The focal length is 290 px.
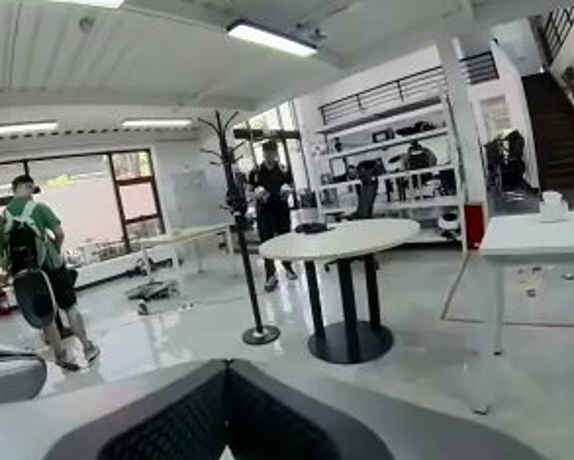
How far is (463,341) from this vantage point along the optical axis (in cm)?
165.3

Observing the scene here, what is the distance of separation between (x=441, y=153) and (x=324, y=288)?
245.9cm

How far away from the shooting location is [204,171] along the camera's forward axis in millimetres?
5991

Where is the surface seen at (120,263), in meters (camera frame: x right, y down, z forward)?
(-3.141, 0.651, 5.021)

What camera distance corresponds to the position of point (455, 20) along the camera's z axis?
9.999ft

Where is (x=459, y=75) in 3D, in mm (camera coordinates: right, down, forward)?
(2200, -1882, 3288)

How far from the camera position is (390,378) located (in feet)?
4.82

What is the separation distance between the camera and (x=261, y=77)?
414.1 cm

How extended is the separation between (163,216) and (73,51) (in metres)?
3.58

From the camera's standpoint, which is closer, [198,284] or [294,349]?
[294,349]

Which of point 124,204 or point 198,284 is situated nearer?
point 198,284

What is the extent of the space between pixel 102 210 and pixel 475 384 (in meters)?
5.82

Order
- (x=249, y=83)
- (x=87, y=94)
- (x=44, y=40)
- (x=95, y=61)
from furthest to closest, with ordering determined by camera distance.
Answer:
(x=249, y=83) → (x=87, y=94) → (x=95, y=61) → (x=44, y=40)

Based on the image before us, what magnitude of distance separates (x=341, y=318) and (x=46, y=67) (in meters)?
3.75

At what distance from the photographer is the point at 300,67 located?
13.318 feet

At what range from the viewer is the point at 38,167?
4.04 meters

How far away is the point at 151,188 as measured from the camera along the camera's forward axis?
5.38 meters

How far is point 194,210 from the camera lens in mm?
5763

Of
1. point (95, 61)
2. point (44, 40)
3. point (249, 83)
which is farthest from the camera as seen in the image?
point (249, 83)

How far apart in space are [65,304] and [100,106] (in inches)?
102.79

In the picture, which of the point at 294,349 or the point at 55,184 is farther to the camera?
the point at 55,184

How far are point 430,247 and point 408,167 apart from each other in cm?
105.9

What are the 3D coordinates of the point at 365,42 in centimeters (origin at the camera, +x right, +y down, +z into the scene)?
(112.2, -249.1, 359.5)
